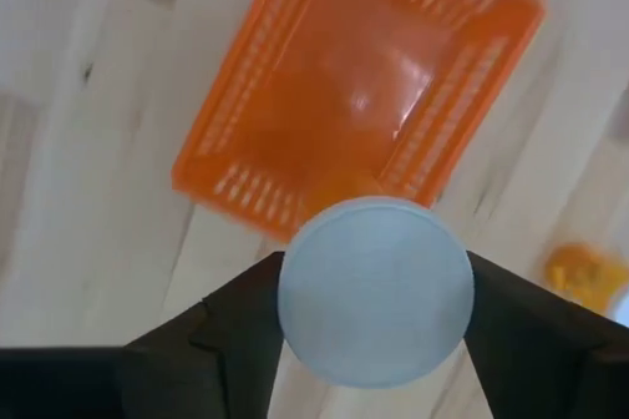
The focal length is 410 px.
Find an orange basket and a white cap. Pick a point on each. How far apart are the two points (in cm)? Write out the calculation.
Orange basket: at (374, 55), depth ≈ 22.9 cm
White cap: at (376, 292), depth ≈ 8.9 cm
Difference across the image ≈ 10.2 cm
Depth difference = 22.9 - 8.9 = 14.0 cm
Distance = √(difference across the image² + depth difference²) = √(10.2² + 14.0²) = 17.3 cm
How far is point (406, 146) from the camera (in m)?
0.230
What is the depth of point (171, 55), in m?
0.221
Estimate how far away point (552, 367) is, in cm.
6.3
